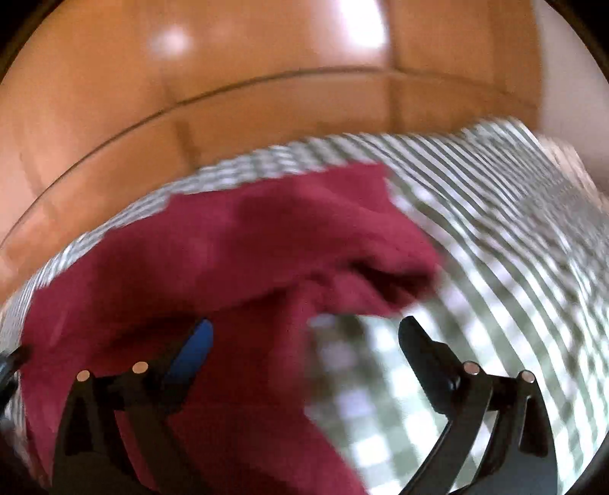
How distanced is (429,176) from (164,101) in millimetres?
404

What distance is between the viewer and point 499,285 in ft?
0.419

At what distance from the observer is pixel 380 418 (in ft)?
0.325

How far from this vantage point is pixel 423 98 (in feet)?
1.150

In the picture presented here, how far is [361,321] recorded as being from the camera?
14.1cm

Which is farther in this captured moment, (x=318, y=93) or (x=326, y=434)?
(x=318, y=93)

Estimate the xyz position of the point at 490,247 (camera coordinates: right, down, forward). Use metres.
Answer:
(0.165, -0.008, 0.159)

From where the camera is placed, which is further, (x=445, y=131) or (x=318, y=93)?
(x=445, y=131)

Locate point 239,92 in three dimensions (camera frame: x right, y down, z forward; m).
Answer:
(-0.099, -0.254, 0.291)

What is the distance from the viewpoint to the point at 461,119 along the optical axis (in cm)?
39.2

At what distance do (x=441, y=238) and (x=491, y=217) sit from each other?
0.103m

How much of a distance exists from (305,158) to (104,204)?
0.399 m

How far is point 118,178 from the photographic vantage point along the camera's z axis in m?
0.314

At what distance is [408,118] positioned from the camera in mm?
380

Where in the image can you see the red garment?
[236,259]

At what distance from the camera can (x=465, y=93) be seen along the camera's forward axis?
34.6cm

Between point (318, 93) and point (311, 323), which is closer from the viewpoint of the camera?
point (311, 323)

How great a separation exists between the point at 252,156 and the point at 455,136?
1.542 feet
